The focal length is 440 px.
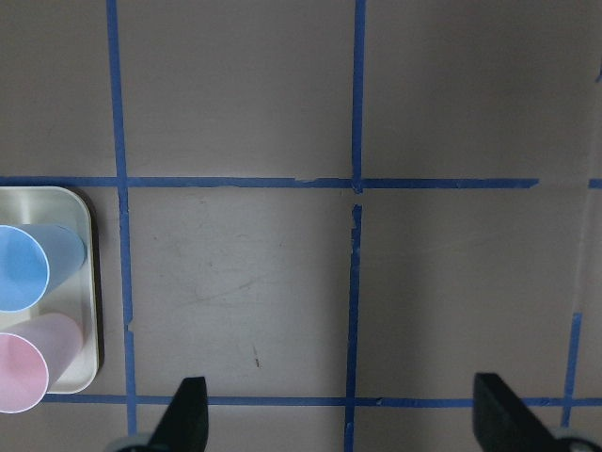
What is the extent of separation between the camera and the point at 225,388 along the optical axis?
48.4 centimetres

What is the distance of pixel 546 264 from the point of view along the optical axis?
0.461 metres

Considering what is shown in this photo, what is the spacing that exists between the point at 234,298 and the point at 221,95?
0.211 metres

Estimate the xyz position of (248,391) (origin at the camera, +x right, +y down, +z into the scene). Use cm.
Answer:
(-6.1, 18.1, 48.5)

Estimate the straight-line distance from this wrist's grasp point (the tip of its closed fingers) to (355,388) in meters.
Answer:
0.348

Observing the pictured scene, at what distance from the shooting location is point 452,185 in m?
0.449

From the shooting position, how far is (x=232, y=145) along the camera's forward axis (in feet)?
1.457

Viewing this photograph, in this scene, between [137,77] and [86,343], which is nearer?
[137,77]

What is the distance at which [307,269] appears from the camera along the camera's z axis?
0.463 metres

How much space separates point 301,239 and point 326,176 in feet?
0.233

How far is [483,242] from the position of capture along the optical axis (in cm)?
45.8

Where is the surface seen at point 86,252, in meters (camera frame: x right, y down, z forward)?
(-0.229, 0.026, 0.458)

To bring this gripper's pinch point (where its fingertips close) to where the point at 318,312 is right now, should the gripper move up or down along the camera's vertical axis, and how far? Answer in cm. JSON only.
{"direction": "down", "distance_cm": 3.3}

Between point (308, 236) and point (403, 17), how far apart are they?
0.236 meters

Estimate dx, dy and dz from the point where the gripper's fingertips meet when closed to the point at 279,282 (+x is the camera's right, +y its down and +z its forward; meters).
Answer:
(-0.038, 0.000, 0.305)

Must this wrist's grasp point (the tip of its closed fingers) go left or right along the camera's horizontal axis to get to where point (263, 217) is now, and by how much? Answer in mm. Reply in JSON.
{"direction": "left", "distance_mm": 54}

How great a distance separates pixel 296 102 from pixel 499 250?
0.260 metres

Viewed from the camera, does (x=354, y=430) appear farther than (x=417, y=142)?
Yes

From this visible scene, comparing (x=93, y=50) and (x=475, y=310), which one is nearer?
(x=93, y=50)

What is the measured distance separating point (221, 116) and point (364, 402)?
13.57 inches

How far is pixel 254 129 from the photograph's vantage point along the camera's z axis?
17.39 inches

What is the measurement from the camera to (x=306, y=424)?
19.24 inches

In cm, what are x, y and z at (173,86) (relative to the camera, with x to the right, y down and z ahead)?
(-13.0, -14.1, 43.5)

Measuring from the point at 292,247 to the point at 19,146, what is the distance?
297 millimetres

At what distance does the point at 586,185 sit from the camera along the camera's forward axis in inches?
17.65
